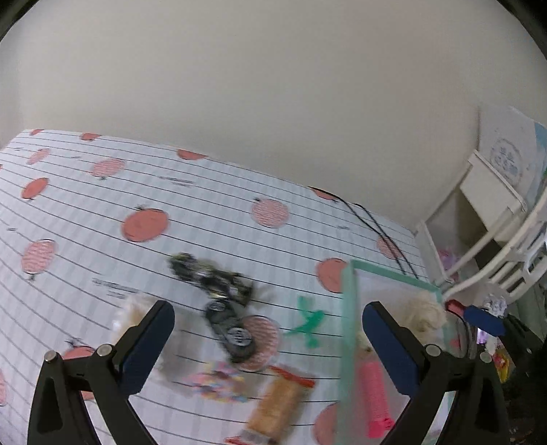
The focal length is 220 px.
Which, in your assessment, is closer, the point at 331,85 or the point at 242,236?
the point at 242,236

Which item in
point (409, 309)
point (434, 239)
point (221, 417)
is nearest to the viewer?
point (221, 417)

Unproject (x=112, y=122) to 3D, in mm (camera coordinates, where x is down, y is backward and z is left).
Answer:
(-275, -433, 419)

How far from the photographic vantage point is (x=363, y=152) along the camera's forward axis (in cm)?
47.3

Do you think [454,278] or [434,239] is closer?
[454,278]

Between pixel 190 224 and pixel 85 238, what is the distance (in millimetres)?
160

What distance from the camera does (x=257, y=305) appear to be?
0.25 meters

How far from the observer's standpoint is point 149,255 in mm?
250

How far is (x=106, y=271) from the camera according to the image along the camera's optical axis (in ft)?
0.70

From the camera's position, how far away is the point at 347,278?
0.30 meters

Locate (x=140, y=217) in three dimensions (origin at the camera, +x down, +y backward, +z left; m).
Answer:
(-0.010, -0.283, 0.192)

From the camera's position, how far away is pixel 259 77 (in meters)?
0.38

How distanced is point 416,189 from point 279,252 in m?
0.45

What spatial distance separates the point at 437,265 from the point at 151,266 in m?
0.60

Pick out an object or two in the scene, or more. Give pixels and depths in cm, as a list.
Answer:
- black toy car (217, 294): 21.5 cm
- snack packet (275, 407): 15.7 cm
- beaded pouch (216, 383): 15.6 cm

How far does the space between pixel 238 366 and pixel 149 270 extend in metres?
0.15

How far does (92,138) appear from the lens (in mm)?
376

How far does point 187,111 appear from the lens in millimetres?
434
